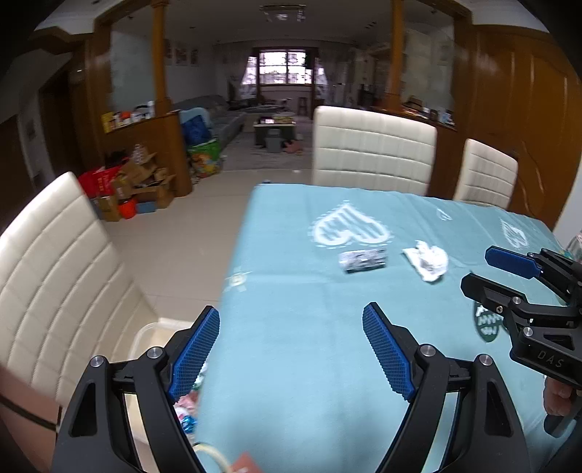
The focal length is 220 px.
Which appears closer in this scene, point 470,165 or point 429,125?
point 429,125

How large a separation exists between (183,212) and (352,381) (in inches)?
77.57

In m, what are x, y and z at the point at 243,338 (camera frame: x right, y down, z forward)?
(-0.061, 0.116, 0.261)

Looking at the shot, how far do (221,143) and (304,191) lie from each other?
9.742ft

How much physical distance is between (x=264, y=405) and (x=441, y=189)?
2.453 metres

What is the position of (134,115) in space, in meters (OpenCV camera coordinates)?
(-1.546, -1.296, 1.494)

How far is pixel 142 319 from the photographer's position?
496 millimetres

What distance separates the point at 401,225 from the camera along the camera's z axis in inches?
17.63

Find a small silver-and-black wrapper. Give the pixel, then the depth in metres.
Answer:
(364, 260), 0.337 metres

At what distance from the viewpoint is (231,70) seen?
412.4 cm

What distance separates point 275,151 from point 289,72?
130.70 inches

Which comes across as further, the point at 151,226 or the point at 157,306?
the point at 151,226

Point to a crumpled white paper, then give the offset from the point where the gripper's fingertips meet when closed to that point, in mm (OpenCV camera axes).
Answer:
(427,260), offset (238, -11, 207)

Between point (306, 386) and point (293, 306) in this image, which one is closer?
point (306, 386)

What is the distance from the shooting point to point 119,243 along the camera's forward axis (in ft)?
4.956

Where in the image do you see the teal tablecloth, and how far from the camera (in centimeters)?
(291,255), 37.4 centimeters

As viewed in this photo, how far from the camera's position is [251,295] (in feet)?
1.022

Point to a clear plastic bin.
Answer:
(146, 335)

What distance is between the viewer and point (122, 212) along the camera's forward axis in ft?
5.680

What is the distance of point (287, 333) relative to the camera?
0.269 m

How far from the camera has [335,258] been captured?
0.369 metres
